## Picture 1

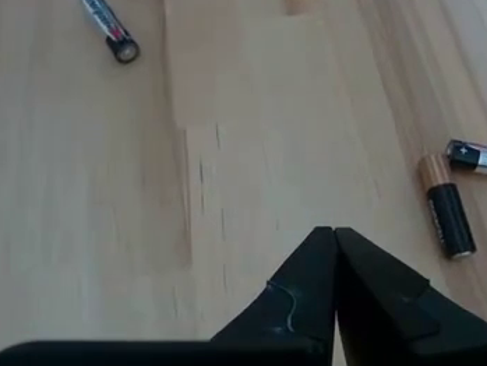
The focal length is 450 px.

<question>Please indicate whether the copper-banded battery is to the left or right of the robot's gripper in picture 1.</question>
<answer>right</answer>
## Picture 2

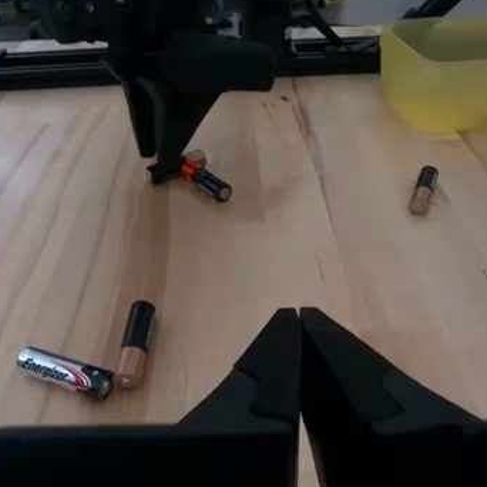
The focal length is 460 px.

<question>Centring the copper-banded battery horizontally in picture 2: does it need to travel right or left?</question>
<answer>right</answer>
